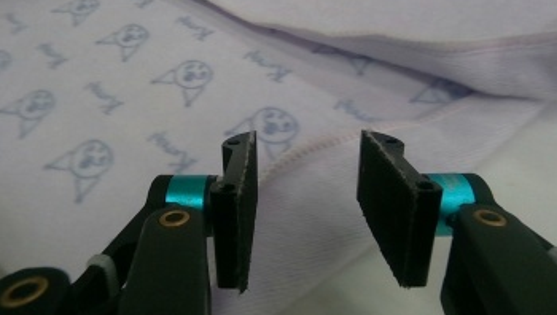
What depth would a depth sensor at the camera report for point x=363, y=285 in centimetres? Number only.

11.2

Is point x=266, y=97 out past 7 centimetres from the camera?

Yes.

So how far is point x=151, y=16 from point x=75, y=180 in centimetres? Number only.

11.0

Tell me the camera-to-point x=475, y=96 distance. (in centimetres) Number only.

14.8

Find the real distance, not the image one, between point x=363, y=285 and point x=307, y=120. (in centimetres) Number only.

6.9

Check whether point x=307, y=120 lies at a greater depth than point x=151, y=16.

No.

